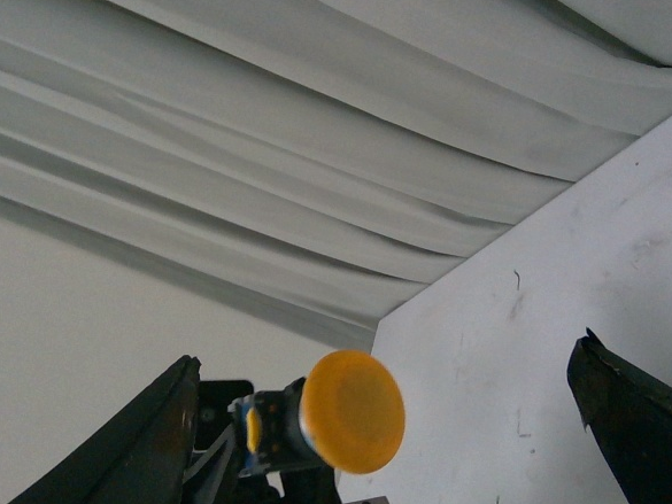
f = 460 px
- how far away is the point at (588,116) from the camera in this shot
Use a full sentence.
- The distance from the camera to the point at (588,116) is 0.416 meters.
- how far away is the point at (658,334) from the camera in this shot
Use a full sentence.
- The distance from the camera to the point at (658,334) is 0.346 meters.
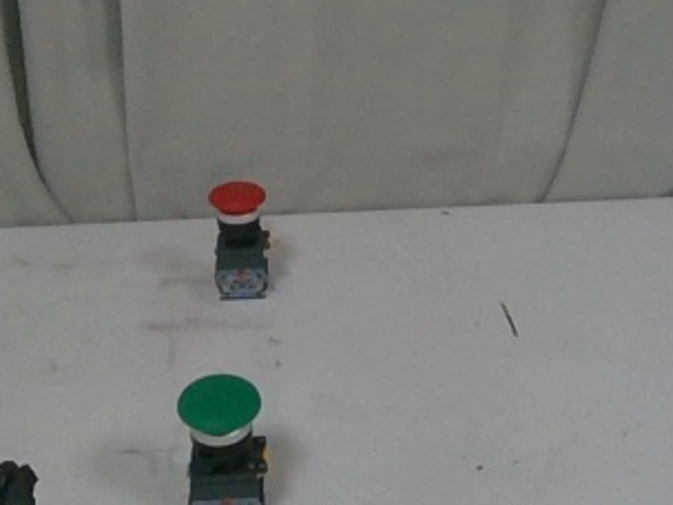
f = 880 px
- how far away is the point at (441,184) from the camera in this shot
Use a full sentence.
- The distance from the camera to the point at (441,184) is 0.705 meters.
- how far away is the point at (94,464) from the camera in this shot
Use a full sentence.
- The distance from the camera to the point at (94,464) is 0.467 meters.
